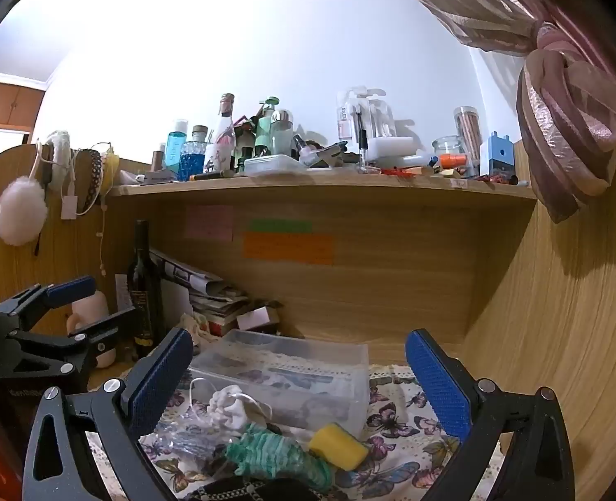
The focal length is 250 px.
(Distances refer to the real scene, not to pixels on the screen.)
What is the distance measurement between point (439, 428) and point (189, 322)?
1.648ft

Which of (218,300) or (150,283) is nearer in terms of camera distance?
(150,283)

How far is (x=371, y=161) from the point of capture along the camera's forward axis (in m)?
0.31

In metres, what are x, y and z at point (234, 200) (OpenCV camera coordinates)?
(-0.163, -0.112, 0.543)

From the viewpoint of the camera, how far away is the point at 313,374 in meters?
0.44

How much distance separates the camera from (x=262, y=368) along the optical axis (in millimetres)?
454

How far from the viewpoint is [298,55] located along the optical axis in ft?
1.71

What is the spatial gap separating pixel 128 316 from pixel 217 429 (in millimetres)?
208

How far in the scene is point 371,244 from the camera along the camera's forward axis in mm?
513

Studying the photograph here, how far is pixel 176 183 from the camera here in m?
0.36

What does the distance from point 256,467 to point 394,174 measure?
1.148 feet

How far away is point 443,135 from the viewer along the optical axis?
469 mm

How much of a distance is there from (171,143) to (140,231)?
8.47 inches

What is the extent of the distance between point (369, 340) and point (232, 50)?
0.87 m

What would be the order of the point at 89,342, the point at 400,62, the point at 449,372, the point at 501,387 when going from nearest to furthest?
the point at 449,372 < the point at 89,342 < the point at 501,387 < the point at 400,62

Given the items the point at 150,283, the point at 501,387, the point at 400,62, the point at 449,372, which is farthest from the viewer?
the point at 400,62

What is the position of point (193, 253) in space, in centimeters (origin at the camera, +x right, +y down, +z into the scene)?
(-29.5, 0.6, 61.3)

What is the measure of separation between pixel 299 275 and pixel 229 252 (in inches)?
7.14

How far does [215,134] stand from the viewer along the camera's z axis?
0.39 metres

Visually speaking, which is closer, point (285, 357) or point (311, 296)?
point (285, 357)

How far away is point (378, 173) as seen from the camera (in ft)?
0.99

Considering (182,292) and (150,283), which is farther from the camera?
(182,292)

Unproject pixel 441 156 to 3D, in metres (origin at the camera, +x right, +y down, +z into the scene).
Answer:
(0.189, -0.134, 0.310)
